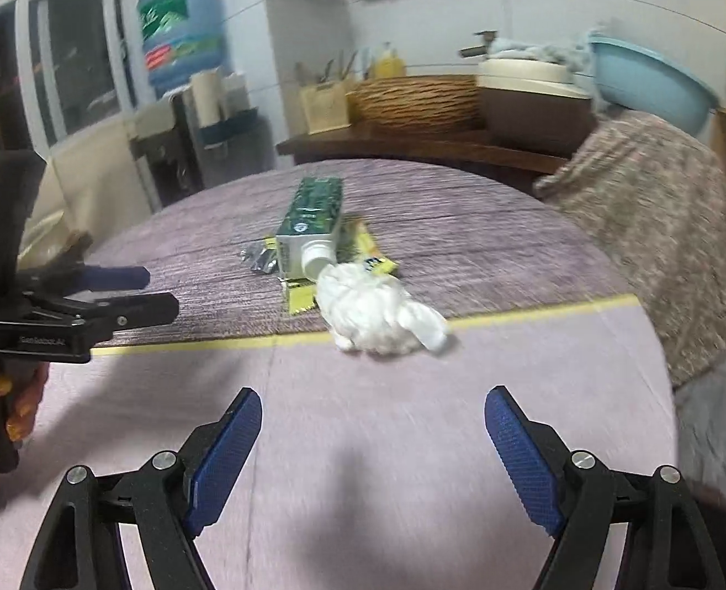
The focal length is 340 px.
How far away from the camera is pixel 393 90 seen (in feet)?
2.241

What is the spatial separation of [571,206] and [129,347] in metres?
0.740

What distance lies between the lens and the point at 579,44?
1.558 ft

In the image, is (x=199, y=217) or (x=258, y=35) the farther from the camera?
(x=258, y=35)

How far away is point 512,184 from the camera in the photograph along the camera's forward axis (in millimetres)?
646

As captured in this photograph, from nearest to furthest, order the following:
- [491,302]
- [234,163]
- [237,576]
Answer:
[237,576] → [491,302] → [234,163]

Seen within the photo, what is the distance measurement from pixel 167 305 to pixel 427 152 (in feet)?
2.168

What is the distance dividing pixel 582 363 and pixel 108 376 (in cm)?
37.5

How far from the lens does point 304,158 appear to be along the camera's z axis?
0.953 m

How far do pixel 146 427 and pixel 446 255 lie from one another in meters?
0.287

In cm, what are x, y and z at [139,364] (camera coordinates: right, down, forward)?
(-19.4, 5.9, 24.3)

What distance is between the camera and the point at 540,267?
27.0 cm

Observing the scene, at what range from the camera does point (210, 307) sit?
0.956 feet

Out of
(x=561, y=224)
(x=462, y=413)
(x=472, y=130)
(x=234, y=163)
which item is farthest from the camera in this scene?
(x=234, y=163)

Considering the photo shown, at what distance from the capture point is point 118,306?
148mm

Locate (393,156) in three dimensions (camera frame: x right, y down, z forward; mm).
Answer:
(71, -332, 762)

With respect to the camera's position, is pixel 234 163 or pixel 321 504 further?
pixel 234 163

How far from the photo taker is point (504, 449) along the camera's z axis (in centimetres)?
9.3

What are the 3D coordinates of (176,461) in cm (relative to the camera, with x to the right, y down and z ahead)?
(-4.8, 4.2, 7.0)

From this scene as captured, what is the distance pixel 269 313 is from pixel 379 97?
0.669 meters

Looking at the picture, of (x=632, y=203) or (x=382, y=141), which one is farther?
(x=382, y=141)

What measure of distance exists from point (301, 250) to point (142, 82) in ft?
4.084

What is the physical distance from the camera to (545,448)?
0.075 metres
